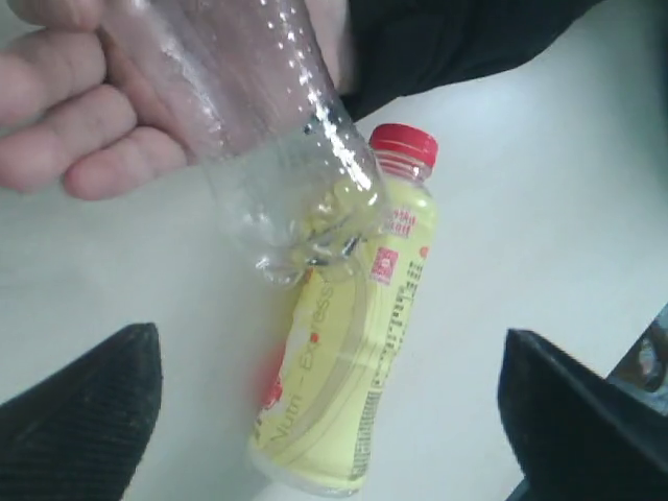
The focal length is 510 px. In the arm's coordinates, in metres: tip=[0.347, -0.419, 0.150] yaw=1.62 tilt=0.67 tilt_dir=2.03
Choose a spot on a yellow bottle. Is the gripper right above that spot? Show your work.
Yellow bottle: pixel (355, 355)
Spot straight below the gripper: (138, 263)
Gap right in the picture ≈ 0.085 m
Gap up in the picture ≈ -0.046 m
Picture right, in the arm's axes = (cos(yaw), sin(yaw)) = (cos(1.62), sin(1.62)) = (-0.049, 0.999)
Picture up, in the arm's axes = (-sin(yaw), cos(yaw)) = (-0.999, -0.049)
Move = gap right × picture right + gap up × picture up = 0.085 × (-0.049, 0.999) + (-0.046) × (-0.999, -0.049) = (0.042, 0.087) m
New position = tip + move = (0.347, -0.419) + (0.042, 0.087) = (0.389, -0.332) m
Distance to move = √(0.042² + 0.087²) = 0.097 m
Lined up (within 0.02 m)? 0.097 ≥ 0.02, so no
